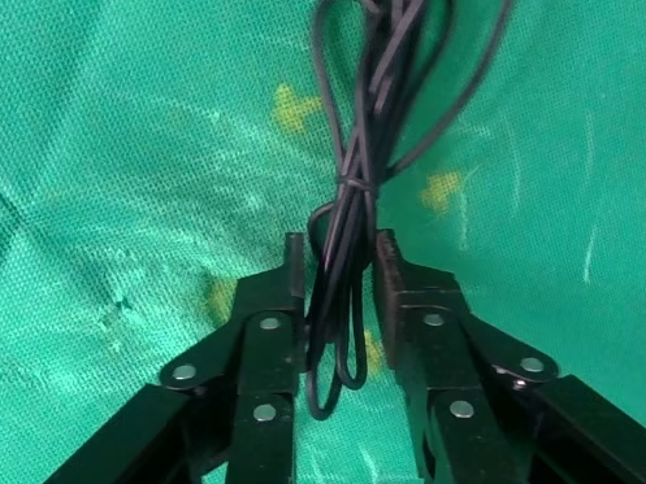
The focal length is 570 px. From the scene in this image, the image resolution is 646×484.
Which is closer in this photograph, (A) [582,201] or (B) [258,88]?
(B) [258,88]

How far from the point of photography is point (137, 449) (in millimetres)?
80

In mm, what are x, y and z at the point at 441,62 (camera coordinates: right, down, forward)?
(35, -54, 172)

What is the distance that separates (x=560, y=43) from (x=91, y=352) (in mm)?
172

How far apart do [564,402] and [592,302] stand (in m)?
0.141

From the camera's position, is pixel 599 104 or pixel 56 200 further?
pixel 599 104

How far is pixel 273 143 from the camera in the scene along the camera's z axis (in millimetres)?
160

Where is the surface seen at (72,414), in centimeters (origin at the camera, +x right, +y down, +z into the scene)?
(-7.3, 5.0, 16.1)

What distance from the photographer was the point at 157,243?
0.156 meters

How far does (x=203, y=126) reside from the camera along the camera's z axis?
15.2 cm

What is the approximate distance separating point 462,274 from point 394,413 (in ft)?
0.178

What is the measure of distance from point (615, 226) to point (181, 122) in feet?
0.522

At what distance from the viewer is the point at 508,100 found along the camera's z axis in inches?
7.17

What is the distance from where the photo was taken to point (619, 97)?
0.642 ft

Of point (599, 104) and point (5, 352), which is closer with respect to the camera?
point (5, 352)

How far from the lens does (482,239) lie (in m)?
0.193

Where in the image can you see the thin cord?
(374, 95)

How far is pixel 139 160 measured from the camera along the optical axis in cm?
14.9
